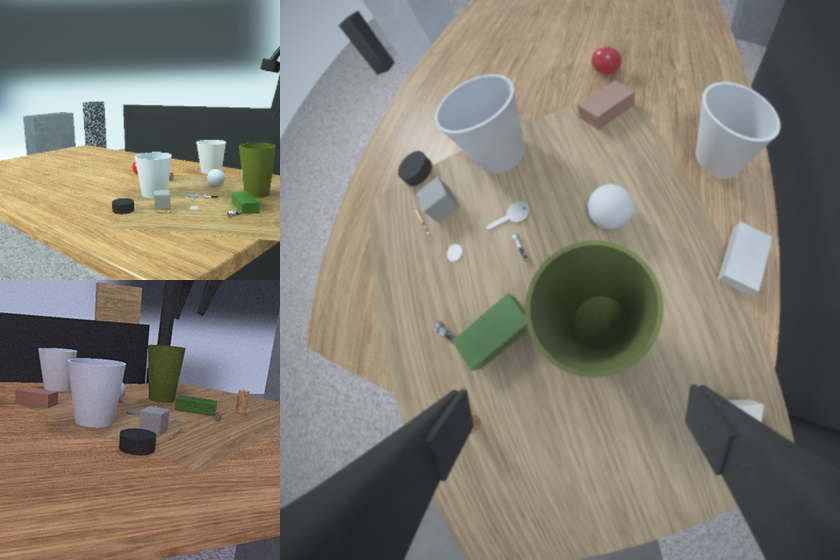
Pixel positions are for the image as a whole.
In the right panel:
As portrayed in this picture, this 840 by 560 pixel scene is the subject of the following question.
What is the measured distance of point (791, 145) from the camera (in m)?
0.515

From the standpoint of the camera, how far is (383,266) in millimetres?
325

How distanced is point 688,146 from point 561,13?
411mm

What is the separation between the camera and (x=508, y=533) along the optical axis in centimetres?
22.8

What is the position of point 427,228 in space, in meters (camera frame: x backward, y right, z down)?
(-0.323, -0.159, -0.060)

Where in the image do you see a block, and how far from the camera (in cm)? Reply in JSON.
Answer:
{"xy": [491, 333], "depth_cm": 25.7}

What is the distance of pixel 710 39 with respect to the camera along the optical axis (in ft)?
1.096

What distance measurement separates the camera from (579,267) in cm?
19.6

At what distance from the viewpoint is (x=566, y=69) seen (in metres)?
0.352

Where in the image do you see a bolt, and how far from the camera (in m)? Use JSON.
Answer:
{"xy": [519, 246], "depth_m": 0.289}

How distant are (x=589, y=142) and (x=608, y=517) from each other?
1.330 feet

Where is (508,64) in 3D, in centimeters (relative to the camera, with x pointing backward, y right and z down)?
(-37.7, -8.8, -34.4)

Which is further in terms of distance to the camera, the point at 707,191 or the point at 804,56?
the point at 804,56

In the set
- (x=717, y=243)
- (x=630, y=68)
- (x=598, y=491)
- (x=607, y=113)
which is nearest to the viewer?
(x=598, y=491)

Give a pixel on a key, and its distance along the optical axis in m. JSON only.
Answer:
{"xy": [514, 215], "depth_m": 0.302}

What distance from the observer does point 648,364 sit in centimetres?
24.9

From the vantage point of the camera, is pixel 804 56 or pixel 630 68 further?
pixel 804 56

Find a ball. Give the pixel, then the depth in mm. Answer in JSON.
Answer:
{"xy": [611, 206], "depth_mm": 246}

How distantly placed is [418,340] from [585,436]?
0.202 m

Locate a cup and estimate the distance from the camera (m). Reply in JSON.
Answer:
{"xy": [594, 308], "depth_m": 0.265}

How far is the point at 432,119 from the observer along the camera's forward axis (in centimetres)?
37.3

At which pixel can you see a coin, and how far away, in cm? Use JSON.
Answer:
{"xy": [454, 252], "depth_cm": 30.6}

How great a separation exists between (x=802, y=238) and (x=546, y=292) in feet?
2.068
